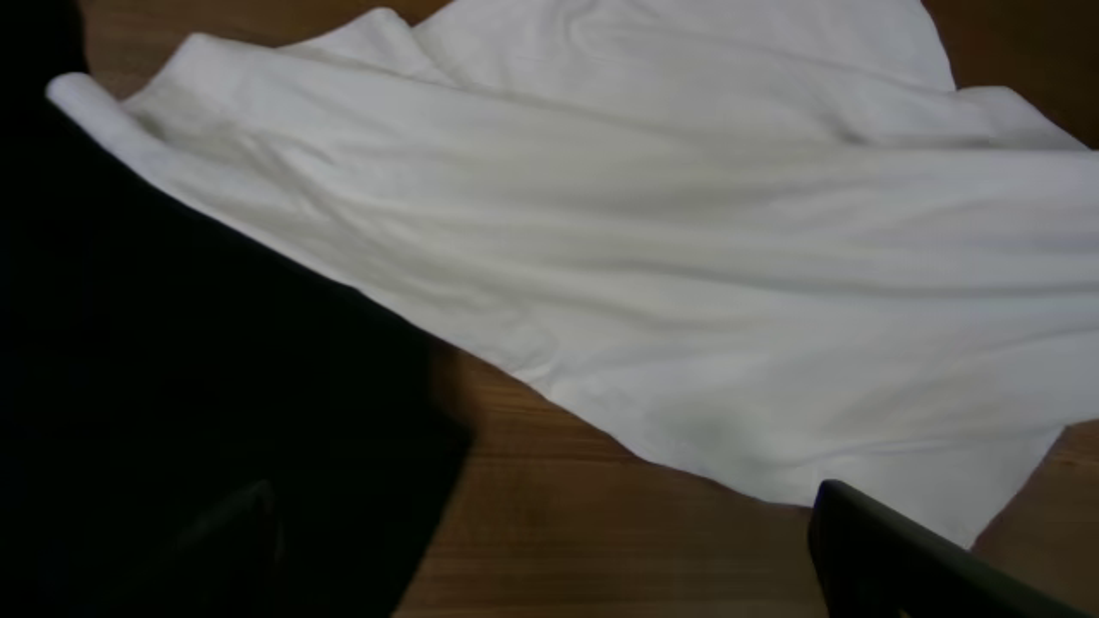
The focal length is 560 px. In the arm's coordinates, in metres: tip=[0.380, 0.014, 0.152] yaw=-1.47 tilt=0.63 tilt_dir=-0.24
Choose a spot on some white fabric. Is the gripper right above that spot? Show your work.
White fabric: at (684, 198)
Going straight down, the gripper lands at: (461, 430)
Gap right in the image ≈ 0.115 m
Gap up in the image ≈ 0.119 m
Image right, in the arm's axes = (cos(yaw), sin(yaw)) = (cos(-1.47), sin(-1.47)) = (0.101, -0.995)
Image up, in the arm's axes = (-sin(yaw), cos(yaw)) = (0.995, 0.101)
Move = gap right * image right + gap up * image up = 0.115 * (0.101, -0.995) + 0.119 * (0.995, 0.101) = (0.130, -0.102) m
New position = tip + move = (0.380, 0.014) + (0.130, -0.102) = (0.510, -0.088) m
Distance to move = sqrt(0.130^2 + (-0.102)^2) = 0.165 m
Lined up (within 0.02 m)? 0.165 >= 0.02, so no
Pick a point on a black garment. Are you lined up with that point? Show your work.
Black garment: at (212, 375)
Going straight down, the gripper lands at: (461, 430)
Gap right in the image ≈ -0.104 m
Gap up in the image ≈ 0.024 m
Image right, in the arm's axes = (cos(yaw), sin(yaw)) = (cos(-1.47), sin(-1.47)) = (0.101, -0.995)
Image up, in the arm's axes = (-sin(yaw), cos(yaw)) = (0.995, 0.101)
Move = gap right * image right + gap up * image up = -0.104 * (0.101, -0.995) + 0.024 * (0.995, 0.101) = (0.013, 0.106) m
New position = tip + move = (0.380, 0.014) + (0.013, 0.106) = (0.393, 0.120) m
Distance to move = sqrt(0.013^2 + 0.106^2) = 0.107 m
Lined up (within 0.02 m)? 0.107 >= 0.02, so no
